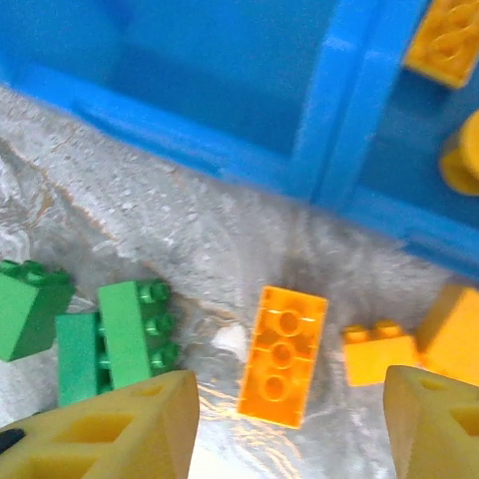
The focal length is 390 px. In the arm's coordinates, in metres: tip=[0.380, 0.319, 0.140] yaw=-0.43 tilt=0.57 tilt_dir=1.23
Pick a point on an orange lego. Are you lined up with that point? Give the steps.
Orange lego: pixel (289, 321)
Going straight down, the gripper lands at: (302, 337)
Gap right in the image ≈ -0.006 m
Gap up in the image ≈ 0.007 m
Image right, in the arm's axes = (cos(yaw), sin(yaw)) = (cos(-0.43), sin(-0.43)) = (0.909, -0.417)
Image up, in the arm's axes = (-sin(yaw), cos(yaw)) = (0.417, 0.909)
Move = gap right × image right + gap up × image up = -0.006 × (0.909, -0.417) + 0.007 × (0.417, 0.909) = (-0.003, 0.009) m
Target = tip + move = (0.380, 0.319) + (-0.003, 0.009) = (0.377, 0.328) m
Length of the move = √((-0.003)² + 0.009²) = 0.009 m
Lined up (within 0.02 m)? 0.009 < 0.02, so yes
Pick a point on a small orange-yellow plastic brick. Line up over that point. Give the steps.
Small orange-yellow plastic brick: pixel (467, 336)
Going straight down, the gripper lands at: (302, 337)
Gap right in the image ≈ 0.075 m
Gap up in the image ≈ -0.001 m
Image right, in the arm's axes = (cos(yaw), sin(yaw)) = (cos(-0.43), sin(-0.43)) = (0.909, -0.417)
Image up, in the arm's axes = (-sin(yaw), cos(yaw)) = (0.417, 0.909)
Move = gap right × image right + gap up × image up = 0.075 × (0.909, -0.417) + (-0.001) × (0.417, 0.909) = (0.068, -0.032) m
Target = tip + move = (0.380, 0.319) + (0.068, -0.032) = (0.448, 0.287) m
Length of the move = √(0.068² + (-0.032)²) = 0.075 m
Lined up before the move (within 0.02 m)? 0.075 ≥ 0.02, so no
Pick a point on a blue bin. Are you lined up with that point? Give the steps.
Blue bin: pixel (284, 97)
Going straight down, the gripper lands at: (302, 337)
Gap right in the image ≈ -0.006 m
Gap up in the image ≈ 0.129 m
Image right, in the arm's axes = (cos(yaw), sin(yaw)) = (cos(-0.43), sin(-0.43)) = (0.909, -0.417)
Image up, in the arm's axes = (-sin(yaw), cos(yaw)) = (0.417, 0.909)
Move = gap right × image right + gap up × image up = -0.006 × (0.909, -0.417) + 0.129 × (0.417, 0.909) = (0.048, 0.120) m
Target = tip + move = (0.380, 0.319) + (0.048, 0.120) = (0.428, 0.439) m
Length of the move = √(0.048² + 0.120²) = 0.129 m
Lined up (within 0.02 m)? 0.129 ≥ 0.02, so no
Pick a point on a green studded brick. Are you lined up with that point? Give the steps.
Green studded brick: pixel (17, 299)
Going straight down, the gripper lands at: (302, 337)
Gap right in the image ≈ -0.137 m
Gap up in the image ≈ 0.021 m
Image right, in the arm's axes = (cos(yaw), sin(yaw)) = (cos(-0.43), sin(-0.43)) = (0.909, -0.417)
Image up, in the arm's axes = (-sin(yaw), cos(yaw)) = (0.417, 0.909)
Move = gap right × image right + gap up × image up = -0.137 × (0.909, -0.417) + 0.021 × (0.417, 0.909) = (-0.116, 0.076) m
Target = tip + move = (0.380, 0.319) + (-0.116, 0.076) = (0.264, 0.395) m
Length of the move = √((-0.116)² + 0.076²) = 0.139 m
Lined up (within 0.02 m)? 0.139 ≥ 0.02, so no
